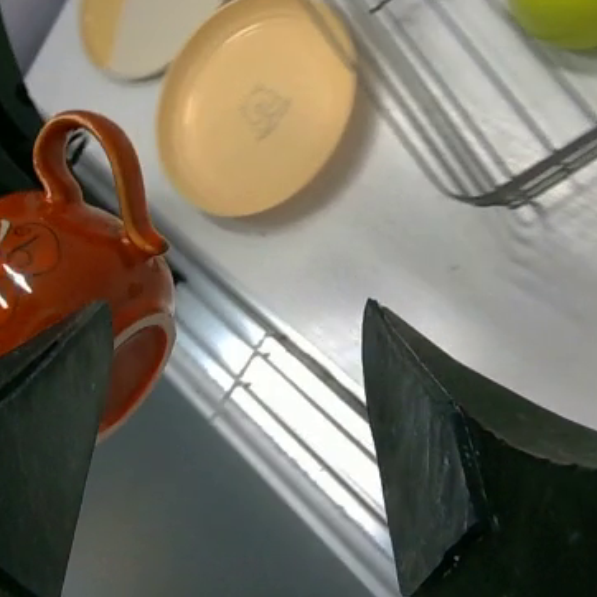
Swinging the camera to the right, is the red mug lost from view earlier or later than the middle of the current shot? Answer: Earlier.
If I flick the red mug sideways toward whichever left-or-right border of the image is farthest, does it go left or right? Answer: Right.
